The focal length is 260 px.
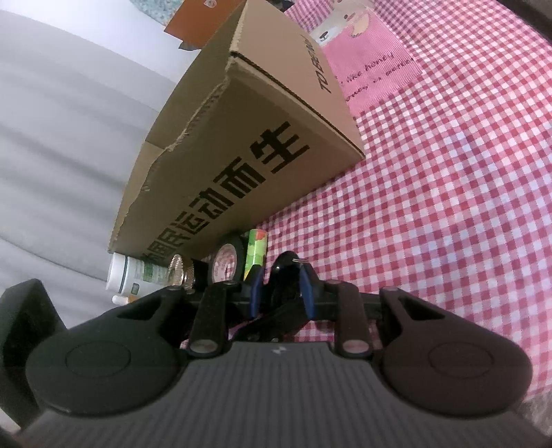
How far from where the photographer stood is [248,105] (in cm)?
12.7

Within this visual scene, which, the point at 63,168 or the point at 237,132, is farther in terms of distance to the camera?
the point at 63,168

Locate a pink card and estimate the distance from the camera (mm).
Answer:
(365, 65), 201 mm

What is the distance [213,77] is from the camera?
1.040 ft

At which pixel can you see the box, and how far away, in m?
[241, 148], 0.154 m

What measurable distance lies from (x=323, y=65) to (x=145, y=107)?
1.536 metres

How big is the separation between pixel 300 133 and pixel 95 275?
48.50 inches

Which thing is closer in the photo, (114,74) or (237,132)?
(237,132)

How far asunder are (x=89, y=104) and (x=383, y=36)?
158.6 centimetres

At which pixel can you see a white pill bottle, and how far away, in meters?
[134, 272], 0.274 meters

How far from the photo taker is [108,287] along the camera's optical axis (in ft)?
0.849

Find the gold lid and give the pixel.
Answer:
[179, 269]

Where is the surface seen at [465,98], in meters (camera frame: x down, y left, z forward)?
(-0.070, -0.116, 0.118)

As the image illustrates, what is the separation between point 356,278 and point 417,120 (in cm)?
10.9

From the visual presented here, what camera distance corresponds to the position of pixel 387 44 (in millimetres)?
186

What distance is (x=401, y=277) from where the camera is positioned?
0.123m

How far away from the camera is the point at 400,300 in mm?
80

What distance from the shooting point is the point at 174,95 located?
337 millimetres

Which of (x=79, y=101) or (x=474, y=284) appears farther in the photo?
(x=79, y=101)

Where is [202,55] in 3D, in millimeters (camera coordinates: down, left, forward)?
(-209, 104, 287)

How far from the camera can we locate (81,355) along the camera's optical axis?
0.136ft
